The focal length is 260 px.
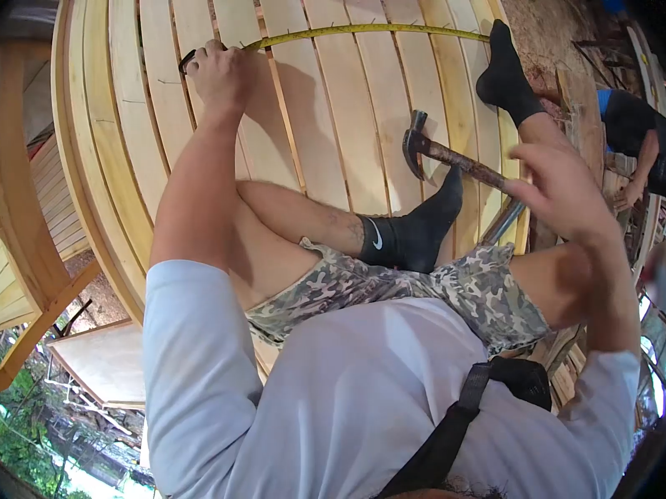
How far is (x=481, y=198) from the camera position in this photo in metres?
0.518

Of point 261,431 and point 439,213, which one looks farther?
point 439,213

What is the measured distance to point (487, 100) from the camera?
389mm

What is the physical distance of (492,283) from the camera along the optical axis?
0.352m

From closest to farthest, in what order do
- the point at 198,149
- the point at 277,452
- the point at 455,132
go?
the point at 277,452
the point at 198,149
the point at 455,132

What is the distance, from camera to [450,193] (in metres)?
0.439

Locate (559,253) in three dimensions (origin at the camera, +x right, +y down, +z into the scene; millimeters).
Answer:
(355, 6, 281)

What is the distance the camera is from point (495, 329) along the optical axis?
1.136 feet

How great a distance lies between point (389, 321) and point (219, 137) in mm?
318

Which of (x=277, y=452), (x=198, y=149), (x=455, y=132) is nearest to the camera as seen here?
(x=277, y=452)

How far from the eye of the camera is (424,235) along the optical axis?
0.458 m

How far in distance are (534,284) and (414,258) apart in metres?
0.228

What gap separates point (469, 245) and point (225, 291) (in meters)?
0.558

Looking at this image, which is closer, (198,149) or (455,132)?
(198,149)

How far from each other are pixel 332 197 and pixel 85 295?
2.653m

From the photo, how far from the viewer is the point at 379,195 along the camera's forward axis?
0.476m

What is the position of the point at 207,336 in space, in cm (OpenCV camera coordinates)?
(-9.8, 6.9, 17.7)

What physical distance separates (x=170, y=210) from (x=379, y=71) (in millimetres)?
408

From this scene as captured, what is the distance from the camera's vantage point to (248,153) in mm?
404

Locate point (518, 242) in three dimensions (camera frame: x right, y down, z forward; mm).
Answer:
(510, -22, 569)

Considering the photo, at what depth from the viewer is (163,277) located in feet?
0.610

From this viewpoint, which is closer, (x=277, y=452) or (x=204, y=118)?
(x=277, y=452)

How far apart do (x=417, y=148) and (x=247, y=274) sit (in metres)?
0.353
